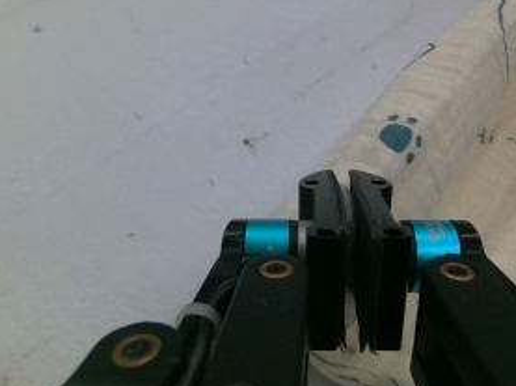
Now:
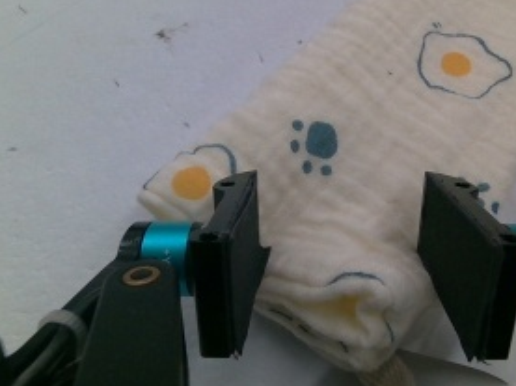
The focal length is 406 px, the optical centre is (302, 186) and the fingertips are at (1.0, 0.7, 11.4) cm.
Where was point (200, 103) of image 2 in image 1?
[277, 202]
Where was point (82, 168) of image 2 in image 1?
[186, 255]
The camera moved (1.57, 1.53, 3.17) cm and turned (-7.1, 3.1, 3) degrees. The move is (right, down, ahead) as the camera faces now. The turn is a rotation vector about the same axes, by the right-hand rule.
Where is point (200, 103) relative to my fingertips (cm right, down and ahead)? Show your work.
Match in image 1: (277, 202)
Lens distortion: small
With the camera's turn undone = (277, 202) rotated by (7.1, -3.1, -3) degrees = (254, 153)
Shift in x = 254 − 200 = 54 px
Pixels from centre = 254 − 302 = -48 px
Depth = (focal length × move right − pixels from centre × move ahead) ÷ shift = (406 × 1.57 − (-48) × 3.17) ÷ 54 = (637.42 − (-152.16)) ÷ 54 = 789.58 ÷ 54 = 14.6 cm
Right of the camera = (x − centre x) × depth ÷ focal length = (200 − 302) × 14.6 ÷ 406 = -3.7 cm
Down from the camera = (y − centre y) × depth ÷ focal length = (103 − 186) × 14.6 ÷ 406 = -3.0 cm
From the fingertips = (right, down, depth) − fingertips = (-3.7, -3.0, 14.6) − (1.0, 0.7, 11.4) = (-4.7, -3.7, 3.2) cm
Between the fingers? no
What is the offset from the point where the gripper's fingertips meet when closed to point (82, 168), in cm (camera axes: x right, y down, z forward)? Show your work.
Match in image 1: (186, 255)
Lens distortion: small
With the camera's turn undone = (186, 255) rotated by (7.1, -3.1, -3) degrees = (166, 211)
Shift in x = 166 − 82 = 84 px
Pixels from centre = 166 − 302 = -136 px
Depth = (focal length × move right − pixels from centre × move ahead) ÷ shift = (406 × 1.57 − (-136) × 3.17) ÷ 84 = (637.42 − (-431.12)) ÷ 84 = 1068.54 ÷ 84 = 12.7 cm
Right of the camera = (x − centre x) × depth ÷ focal length = (82 − 302) × 12.7 ÷ 406 = -6.9 cm
Down from the camera = (y − centre y) × depth ÷ focal length = (168 − 186) × 12.7 ÷ 406 = -0.6 cm
From the fingertips = (right, down, depth) − fingertips = (-6.9, -0.6, 12.7) − (1.0, 0.7, 11.4) = (-7.9, -1.3, 1.3) cm
Between the fingers? no
